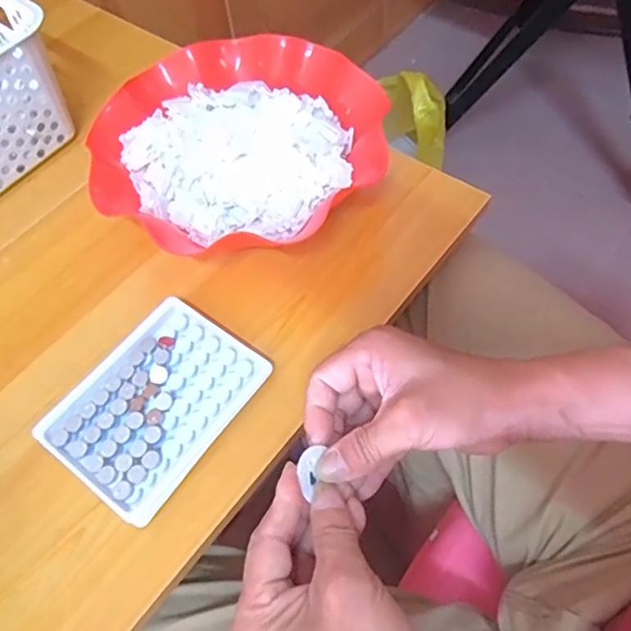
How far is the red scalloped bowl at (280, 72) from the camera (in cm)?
47.7
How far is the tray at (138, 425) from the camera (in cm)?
39.5
